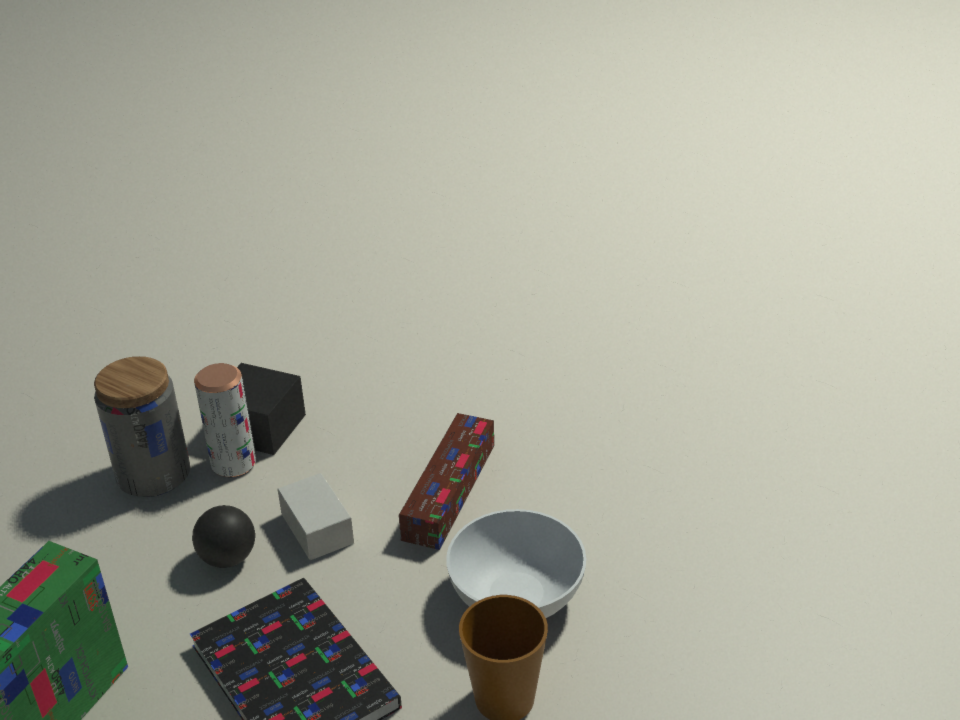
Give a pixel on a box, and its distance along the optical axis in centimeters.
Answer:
(316, 516), 137.8 centimeters

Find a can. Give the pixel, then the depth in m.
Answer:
(225, 419), 1.437 m

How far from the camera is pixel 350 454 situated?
1.521 meters

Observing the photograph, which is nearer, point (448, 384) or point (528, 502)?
point (528, 502)

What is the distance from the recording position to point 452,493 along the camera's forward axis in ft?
4.595

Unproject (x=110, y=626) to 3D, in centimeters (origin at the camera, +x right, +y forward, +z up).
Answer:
(-35.6, 122.2, -25.6)

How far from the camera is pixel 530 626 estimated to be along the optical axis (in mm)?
1198

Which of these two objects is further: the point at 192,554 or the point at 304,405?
the point at 304,405

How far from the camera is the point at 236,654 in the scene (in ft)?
4.113

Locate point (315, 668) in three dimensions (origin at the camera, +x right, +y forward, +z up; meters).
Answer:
(-0.160, 1.237, -0.300)

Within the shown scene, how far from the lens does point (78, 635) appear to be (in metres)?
1.180

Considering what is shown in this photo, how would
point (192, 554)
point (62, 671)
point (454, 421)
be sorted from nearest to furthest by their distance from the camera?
point (62, 671), point (192, 554), point (454, 421)

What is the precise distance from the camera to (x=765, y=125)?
2.191 metres

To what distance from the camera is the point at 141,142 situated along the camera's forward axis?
2.200 meters

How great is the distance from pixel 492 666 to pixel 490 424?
408 mm

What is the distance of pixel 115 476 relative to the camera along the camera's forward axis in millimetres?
1468

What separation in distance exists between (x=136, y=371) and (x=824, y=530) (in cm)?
78.3

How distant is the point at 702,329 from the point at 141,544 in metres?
0.779

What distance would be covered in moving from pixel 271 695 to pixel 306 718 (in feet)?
0.150
